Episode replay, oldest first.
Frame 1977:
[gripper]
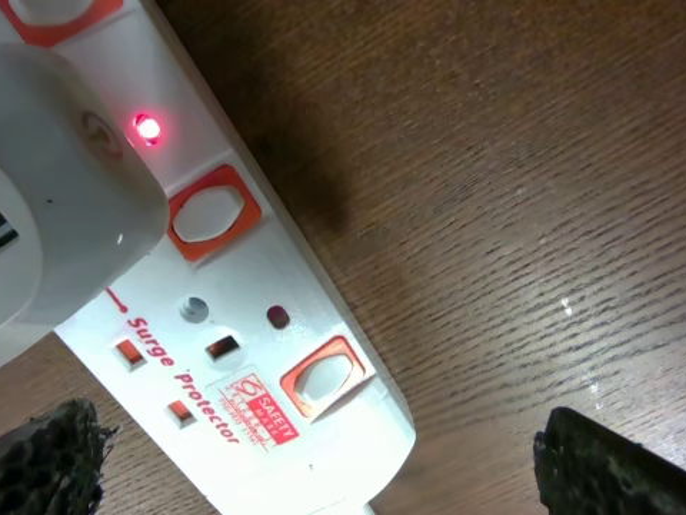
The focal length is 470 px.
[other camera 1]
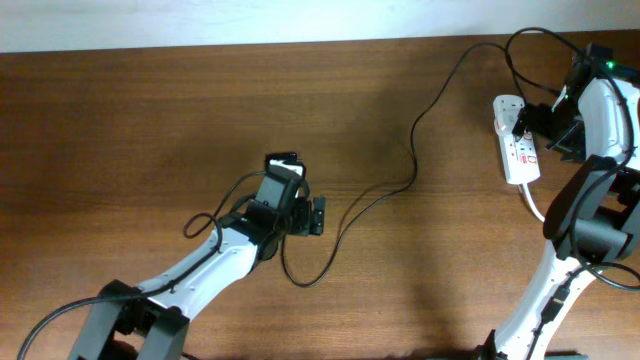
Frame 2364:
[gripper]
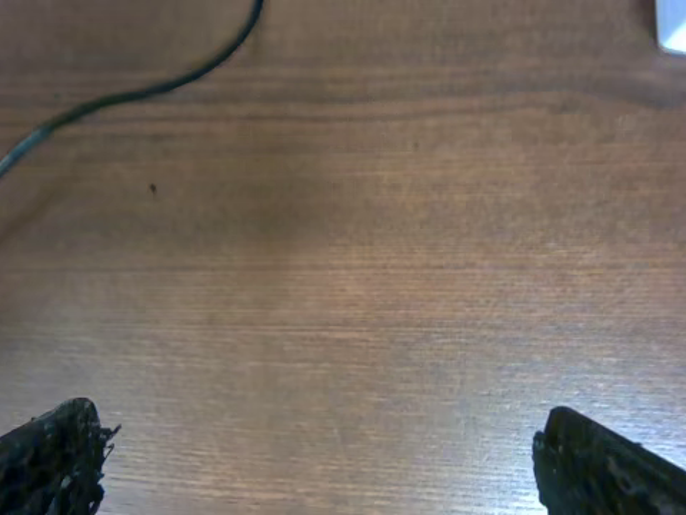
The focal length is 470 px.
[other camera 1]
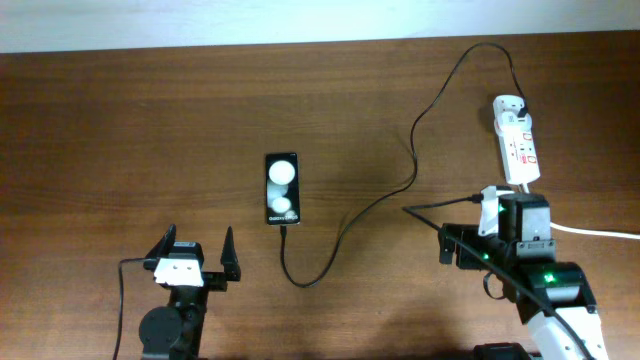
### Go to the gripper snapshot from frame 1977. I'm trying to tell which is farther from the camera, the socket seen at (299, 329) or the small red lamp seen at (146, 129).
The socket

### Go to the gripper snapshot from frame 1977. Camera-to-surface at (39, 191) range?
72 mm

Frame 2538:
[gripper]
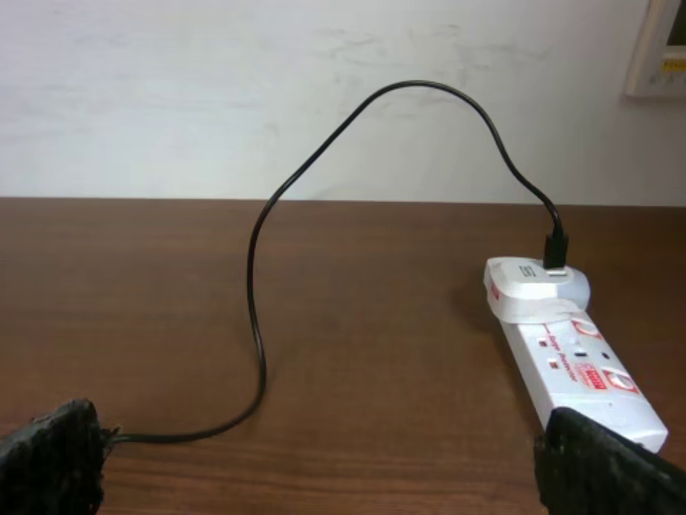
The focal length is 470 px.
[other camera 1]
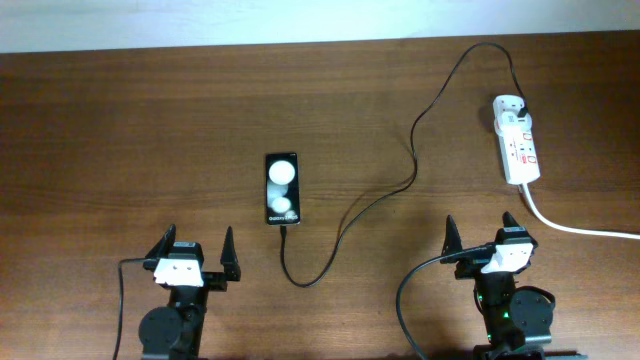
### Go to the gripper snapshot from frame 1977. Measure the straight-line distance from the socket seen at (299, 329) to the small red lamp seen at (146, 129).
61 mm

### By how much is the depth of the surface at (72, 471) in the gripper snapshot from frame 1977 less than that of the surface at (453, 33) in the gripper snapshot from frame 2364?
144 mm

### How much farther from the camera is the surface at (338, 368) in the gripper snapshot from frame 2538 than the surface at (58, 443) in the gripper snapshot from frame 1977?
270 mm

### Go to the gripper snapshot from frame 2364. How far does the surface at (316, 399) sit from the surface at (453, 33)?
188 mm

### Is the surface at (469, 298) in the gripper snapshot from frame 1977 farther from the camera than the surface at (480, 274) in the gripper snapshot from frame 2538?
No

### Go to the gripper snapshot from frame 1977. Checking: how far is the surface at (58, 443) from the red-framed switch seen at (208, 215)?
56 mm

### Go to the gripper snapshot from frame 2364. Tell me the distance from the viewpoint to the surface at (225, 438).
216 mm

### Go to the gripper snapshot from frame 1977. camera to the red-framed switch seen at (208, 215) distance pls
110 mm

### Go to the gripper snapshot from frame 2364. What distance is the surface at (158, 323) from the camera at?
224 mm

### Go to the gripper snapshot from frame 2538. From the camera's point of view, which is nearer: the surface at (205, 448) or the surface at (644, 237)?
The surface at (205, 448)

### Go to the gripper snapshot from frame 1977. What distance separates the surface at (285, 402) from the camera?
127 mm

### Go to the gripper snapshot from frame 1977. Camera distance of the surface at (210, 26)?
117 mm

